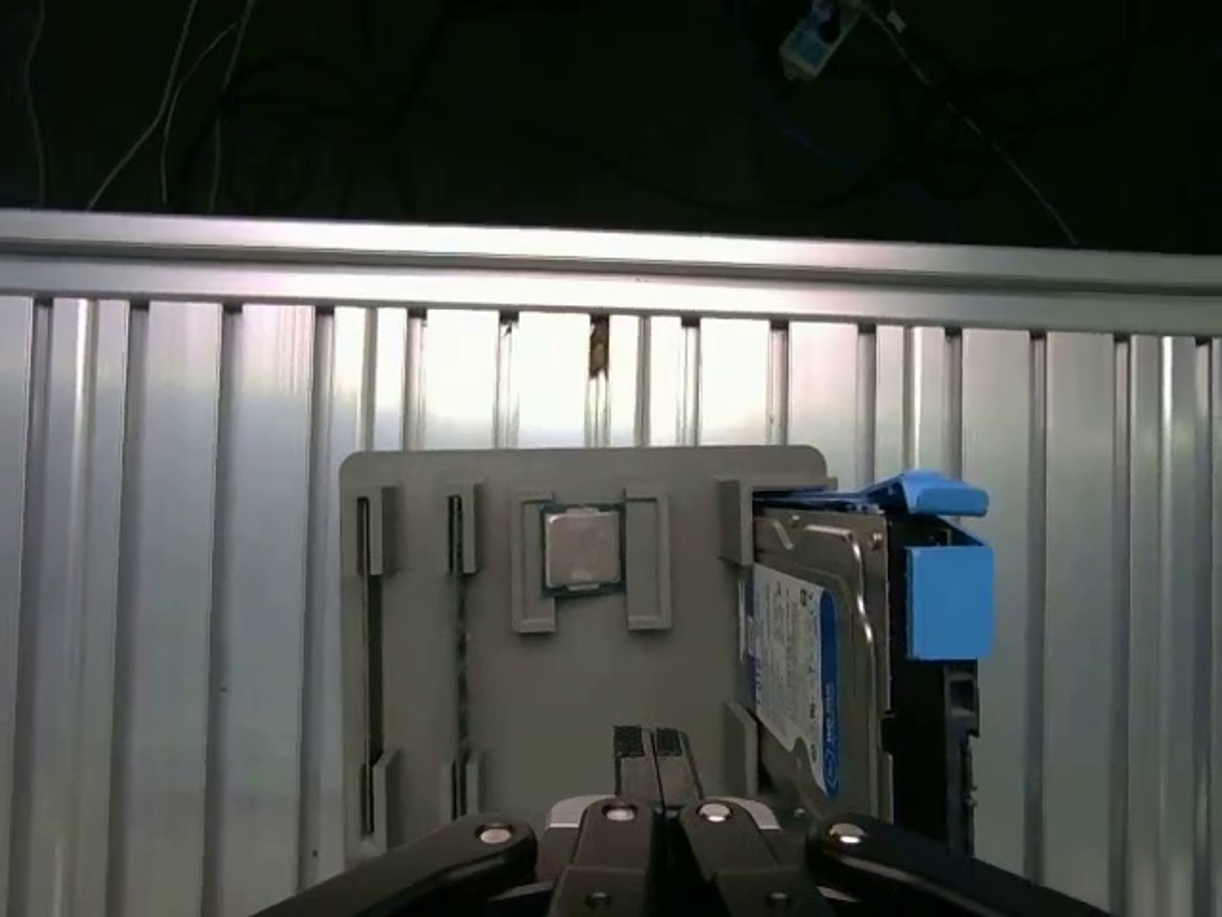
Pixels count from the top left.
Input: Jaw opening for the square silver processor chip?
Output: 31 millimeters.
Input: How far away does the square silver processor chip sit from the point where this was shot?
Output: 312 millimeters.
